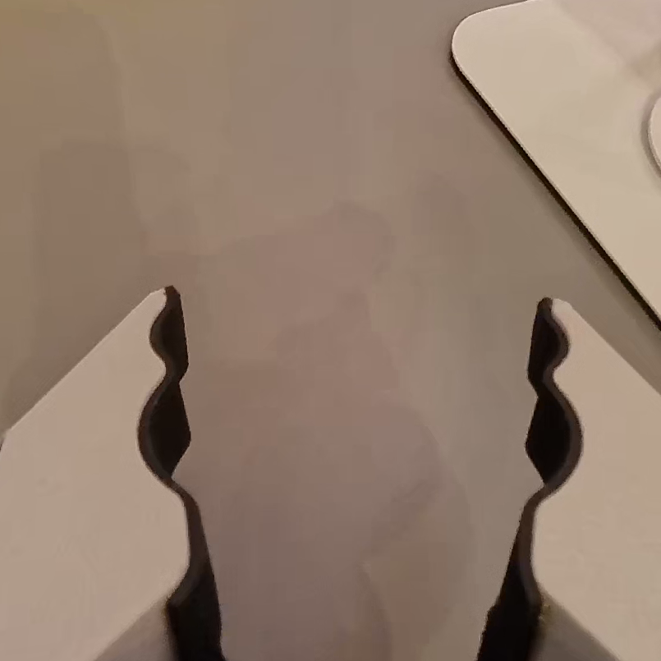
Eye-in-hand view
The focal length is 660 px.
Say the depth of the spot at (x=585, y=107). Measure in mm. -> 268
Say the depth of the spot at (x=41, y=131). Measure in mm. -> 238
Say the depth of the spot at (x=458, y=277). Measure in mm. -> 225
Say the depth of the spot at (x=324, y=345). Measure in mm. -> 207
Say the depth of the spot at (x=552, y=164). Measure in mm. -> 250
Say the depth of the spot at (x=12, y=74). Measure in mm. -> 249
